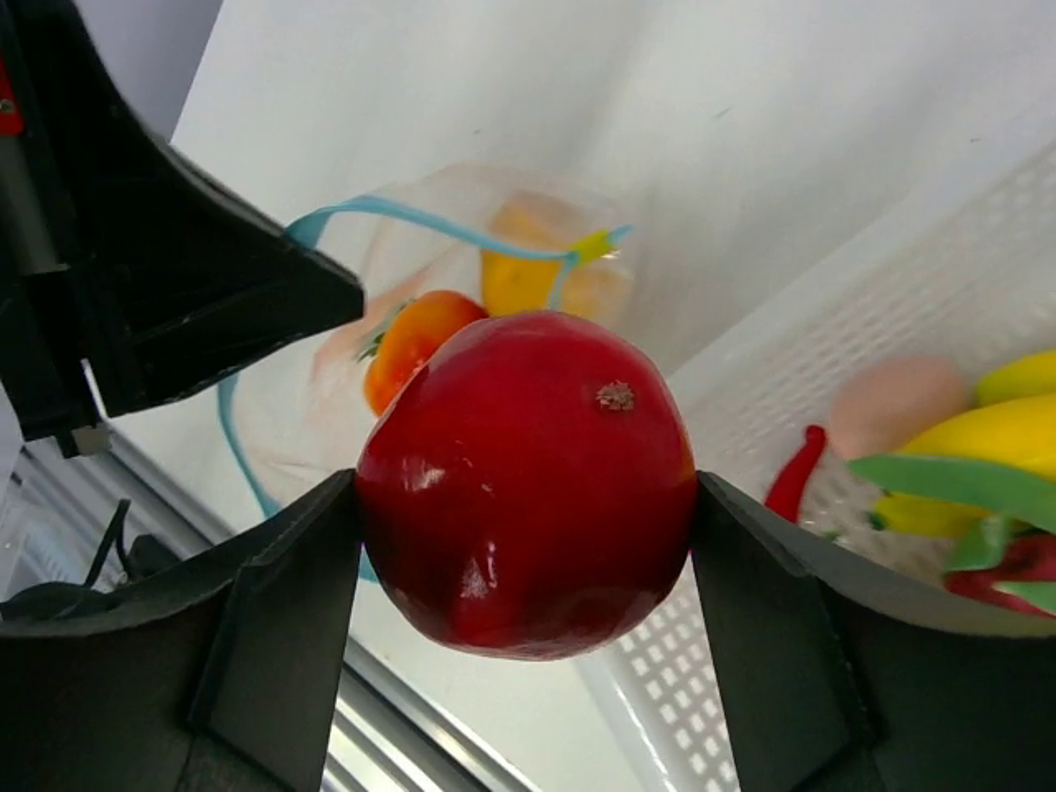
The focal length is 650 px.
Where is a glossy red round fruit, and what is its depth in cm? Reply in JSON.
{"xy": [525, 477], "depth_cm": 11.2}
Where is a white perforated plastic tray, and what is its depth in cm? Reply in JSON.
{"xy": [951, 276], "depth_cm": 25.1}
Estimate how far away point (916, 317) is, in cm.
26.9
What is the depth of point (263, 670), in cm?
8.9
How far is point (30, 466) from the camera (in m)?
0.627
